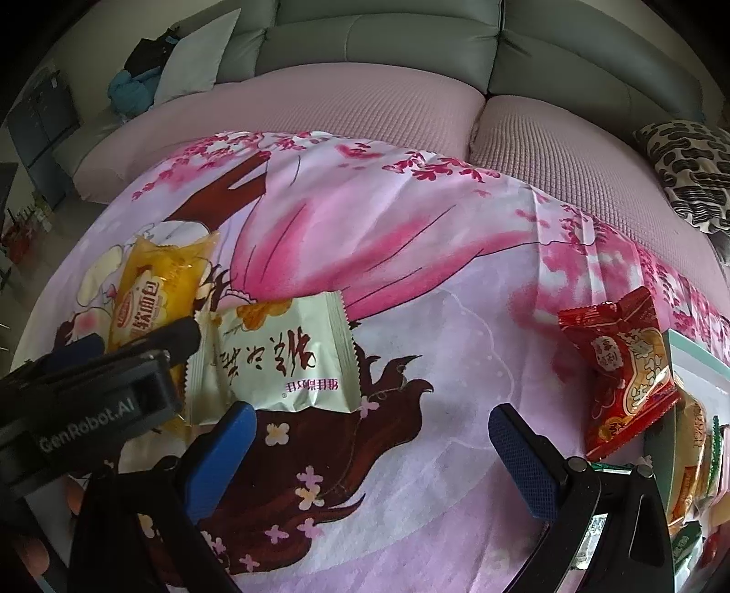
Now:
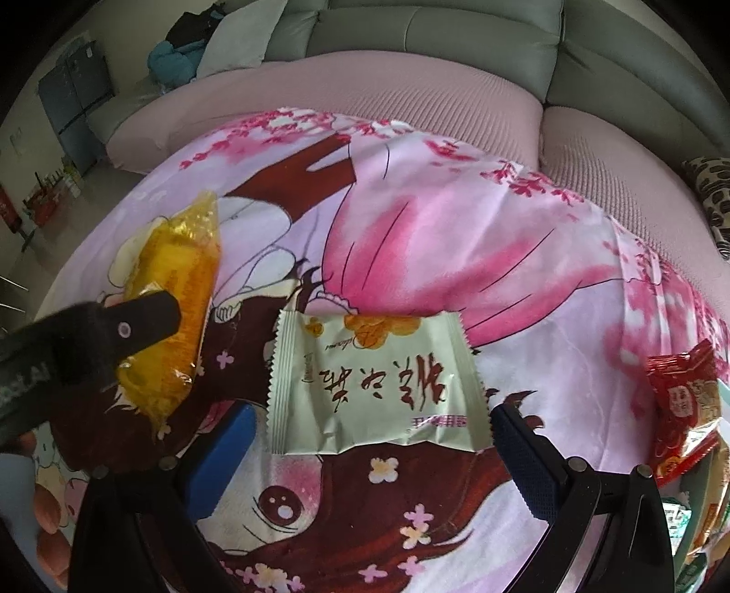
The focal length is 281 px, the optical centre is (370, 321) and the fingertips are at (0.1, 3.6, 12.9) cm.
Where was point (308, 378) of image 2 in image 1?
[214, 362]
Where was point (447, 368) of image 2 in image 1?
[315, 338]
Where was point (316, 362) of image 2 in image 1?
[218, 347]
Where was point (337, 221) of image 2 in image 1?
[245, 230]
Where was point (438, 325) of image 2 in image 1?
[310, 302]
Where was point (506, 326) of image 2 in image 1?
[391, 299]
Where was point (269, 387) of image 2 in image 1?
[186, 372]
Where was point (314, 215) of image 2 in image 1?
[227, 226]
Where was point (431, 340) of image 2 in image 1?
[300, 316]
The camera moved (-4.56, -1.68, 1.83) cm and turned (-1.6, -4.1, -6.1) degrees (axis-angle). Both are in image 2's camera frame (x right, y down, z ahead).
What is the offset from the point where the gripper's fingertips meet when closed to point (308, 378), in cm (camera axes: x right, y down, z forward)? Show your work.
Match in image 1: (214, 362)
Lens distortion: too large to triangulate
Estimated depth ≈ 11.1 cm
Right of the camera = (x − centre x) × depth ÷ focal length = (308 − 370) × 11.1 ÷ 281 = -2.4 cm
Down from the camera = (y − centre y) × depth ÷ focal length = (378 − 321) × 11.1 ÷ 281 = 2.3 cm
Offset = (right, down, depth) − fingertips = (-2.4, 2.3, 11.1) − (0.1, 3.6, 12.9) = (-2.5, -1.3, -1.8) cm
Is that point where the fingertips would close? maybe
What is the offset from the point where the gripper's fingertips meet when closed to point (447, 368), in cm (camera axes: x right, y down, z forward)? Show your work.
Match in image 1: (315, 338)
Lens distortion: small
With the camera's turn undone = (315, 338) rotated by (1.6, 4.1, 6.1) degrees = (335, 325)
Disparity in x = 335 − 447 = -112 px
Pixels from centre = 335 − 370 = -35 px
Depth = (focal length × move right − pixels from centre × move ahead) ÷ disparity = (281 × (-4.56) − (-35) × 1.83) ÷ (-112) = (-1281.36 − (-64.05)) ÷ (-112) = -1217.31 ÷ (-112) = 10.9 cm
Right of the camera = (x − centre x) × depth ÷ focal length = (447 − 370) × 10.9 ÷ 281 = 3.0 cm
Down from the camera = (y − centre y) × depth ÷ focal length = (368 − 321) × 10.9 ÷ 281 = 1.8 cm
Offset = (right, down, depth) − fingertips = (3.0, 1.8, 10.9) − (0.1, 3.6, 12.9) = (2.9, -1.8, -2.0) cm
Is that point where the fingertips would close? no
